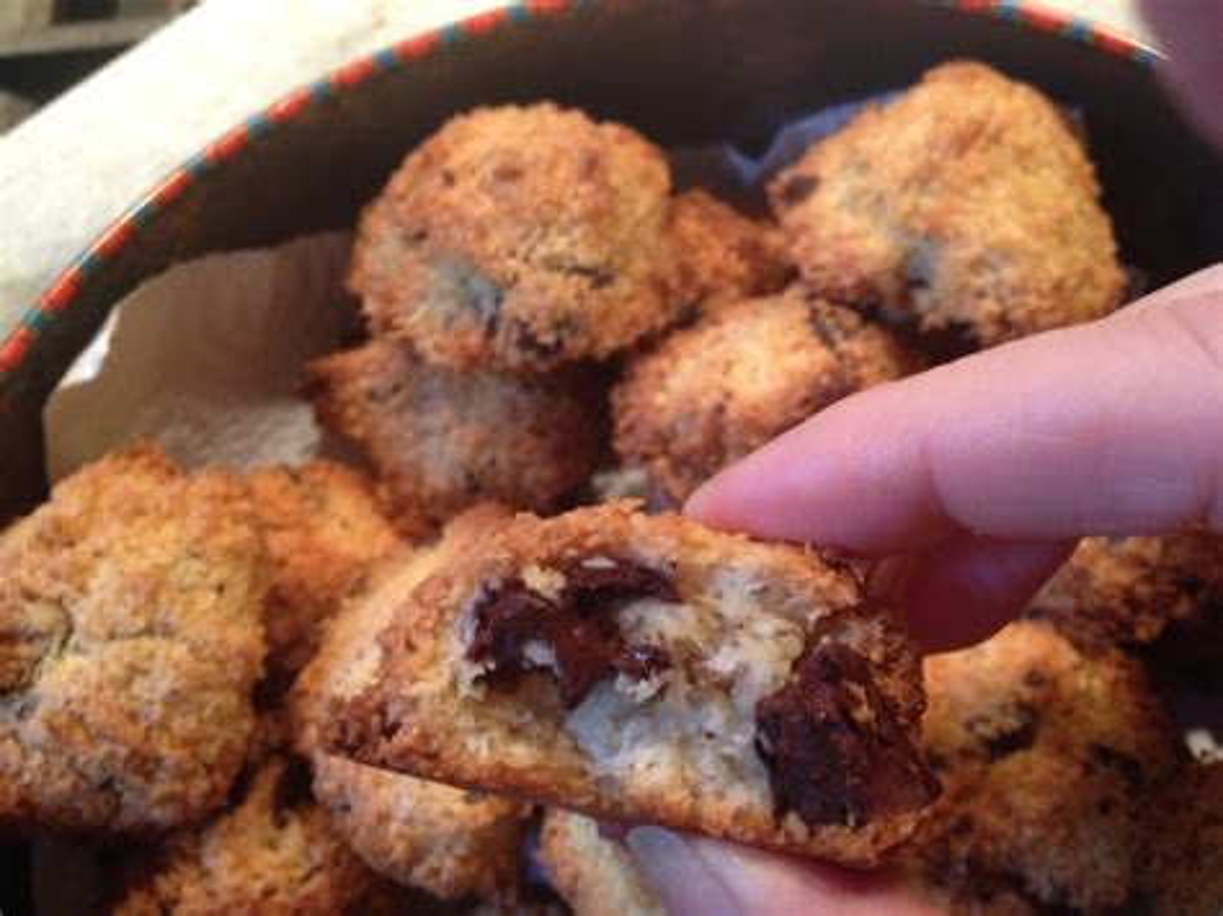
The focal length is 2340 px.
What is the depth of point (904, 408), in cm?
20.8
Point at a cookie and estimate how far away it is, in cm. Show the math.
Position in the image: (654, 685)
Edge pixels: (380, 643), (917, 721)
Size in the image = sqrt((917 - 380)^2 + (721 - 643)^2) = 543 px
Physical size ≈ 4.5 cm
Distance = focal length * physical size / size in the image = 2340 * 4.5 / 543 = 19.4 cm
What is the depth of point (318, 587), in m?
0.25
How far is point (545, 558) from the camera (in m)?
0.20
